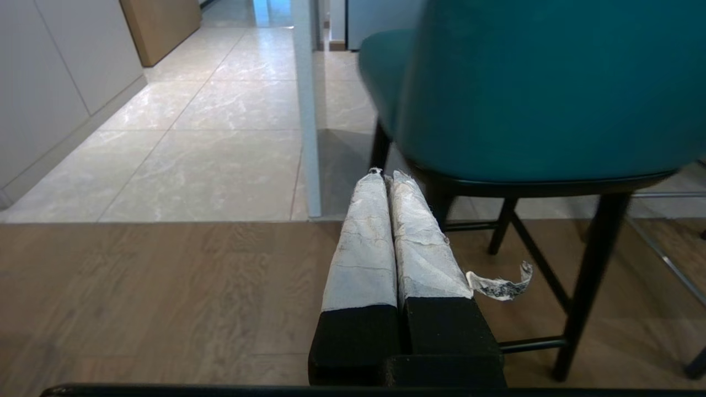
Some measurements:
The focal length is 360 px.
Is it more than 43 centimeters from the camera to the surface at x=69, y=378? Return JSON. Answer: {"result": true}
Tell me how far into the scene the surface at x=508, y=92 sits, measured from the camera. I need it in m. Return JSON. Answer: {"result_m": 0.310}
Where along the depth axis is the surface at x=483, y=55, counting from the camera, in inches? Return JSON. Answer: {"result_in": 11.6}
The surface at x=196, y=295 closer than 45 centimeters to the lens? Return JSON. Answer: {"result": false}
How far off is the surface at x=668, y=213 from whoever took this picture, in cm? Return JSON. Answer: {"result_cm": 121.8}
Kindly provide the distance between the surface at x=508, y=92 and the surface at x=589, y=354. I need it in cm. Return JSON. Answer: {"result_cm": 80.7}
